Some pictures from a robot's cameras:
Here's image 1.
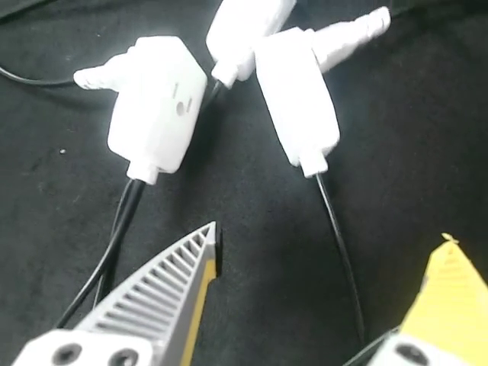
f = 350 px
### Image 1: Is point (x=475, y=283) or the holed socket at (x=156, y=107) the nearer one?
point (x=475, y=283)

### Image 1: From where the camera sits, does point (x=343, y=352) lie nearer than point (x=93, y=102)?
yes

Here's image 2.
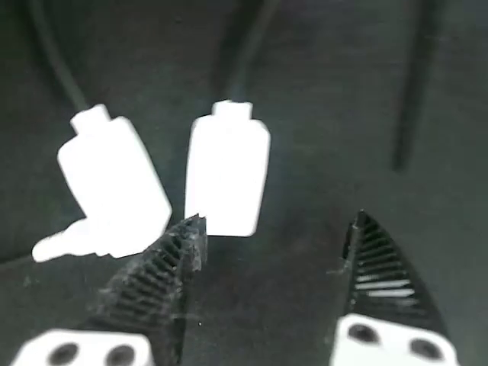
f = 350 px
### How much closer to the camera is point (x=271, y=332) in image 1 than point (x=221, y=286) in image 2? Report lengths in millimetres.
43 millimeters

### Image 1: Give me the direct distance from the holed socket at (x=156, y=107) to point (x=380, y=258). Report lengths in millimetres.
110 millimeters

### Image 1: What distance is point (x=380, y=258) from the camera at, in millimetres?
146 millimeters

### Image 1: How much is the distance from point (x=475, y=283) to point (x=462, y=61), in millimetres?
107 millimeters

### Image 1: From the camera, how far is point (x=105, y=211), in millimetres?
165 millimeters

